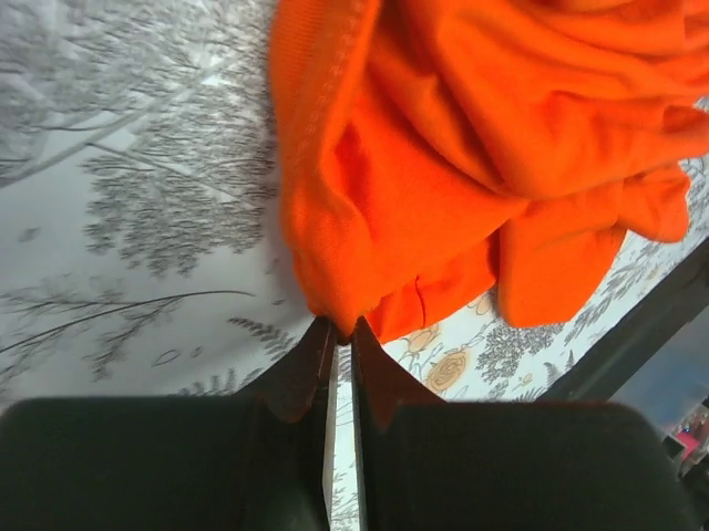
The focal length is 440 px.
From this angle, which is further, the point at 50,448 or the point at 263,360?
the point at 263,360

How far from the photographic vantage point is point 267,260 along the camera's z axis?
0.453 ft

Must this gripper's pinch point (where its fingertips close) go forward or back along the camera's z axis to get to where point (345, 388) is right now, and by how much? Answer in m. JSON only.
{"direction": "forward", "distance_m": 0.040}

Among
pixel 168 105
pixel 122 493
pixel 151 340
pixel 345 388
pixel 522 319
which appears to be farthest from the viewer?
pixel 522 319

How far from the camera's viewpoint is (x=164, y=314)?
0.129 meters

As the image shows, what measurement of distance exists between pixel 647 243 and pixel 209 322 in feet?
0.934

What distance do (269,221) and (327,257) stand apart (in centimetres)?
2.2

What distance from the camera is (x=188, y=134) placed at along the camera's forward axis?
0.108m

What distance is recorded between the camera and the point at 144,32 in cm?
9.4

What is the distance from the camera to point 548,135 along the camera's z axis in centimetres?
13.3

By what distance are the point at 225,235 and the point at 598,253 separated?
0.192 metres

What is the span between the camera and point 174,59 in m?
0.099

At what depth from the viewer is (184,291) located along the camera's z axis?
12.8 centimetres

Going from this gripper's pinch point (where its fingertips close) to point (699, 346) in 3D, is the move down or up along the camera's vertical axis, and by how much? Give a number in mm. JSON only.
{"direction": "down", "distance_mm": 71}

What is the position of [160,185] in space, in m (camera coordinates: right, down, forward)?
(-0.047, -0.022, 0.110)

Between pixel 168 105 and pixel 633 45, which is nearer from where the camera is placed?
pixel 168 105

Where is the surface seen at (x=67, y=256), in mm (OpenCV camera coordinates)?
(-69, -3, 107)

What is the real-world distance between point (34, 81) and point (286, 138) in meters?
0.056

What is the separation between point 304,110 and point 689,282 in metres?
0.401

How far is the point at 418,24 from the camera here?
4.44 inches

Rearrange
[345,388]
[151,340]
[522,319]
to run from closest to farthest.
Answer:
[151,340]
[345,388]
[522,319]

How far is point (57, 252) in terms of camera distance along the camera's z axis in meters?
0.106

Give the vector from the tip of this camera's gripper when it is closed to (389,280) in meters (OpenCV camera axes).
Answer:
(0.016, -0.014, -0.003)

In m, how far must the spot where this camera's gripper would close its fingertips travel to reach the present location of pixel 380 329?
0.023

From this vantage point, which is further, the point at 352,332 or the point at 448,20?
the point at 352,332

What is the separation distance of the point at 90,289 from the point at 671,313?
448 millimetres

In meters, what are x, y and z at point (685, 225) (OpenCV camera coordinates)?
(0.176, -0.023, 0.223)
